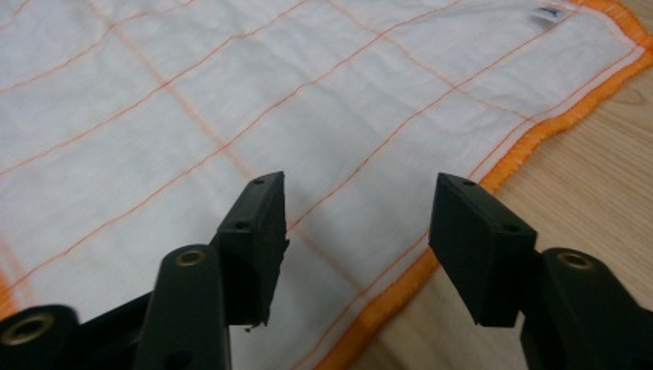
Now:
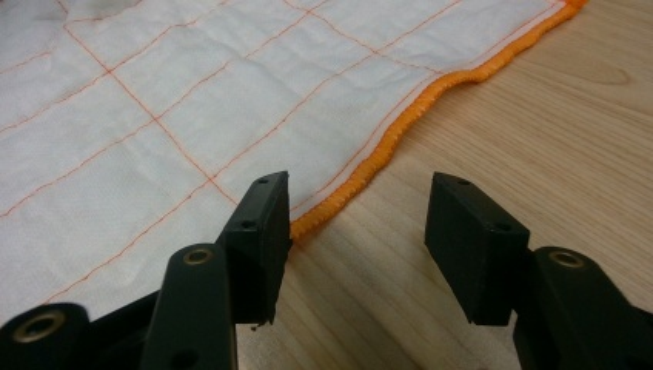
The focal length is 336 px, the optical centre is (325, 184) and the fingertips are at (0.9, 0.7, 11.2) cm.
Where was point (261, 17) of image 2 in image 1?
[328, 36]
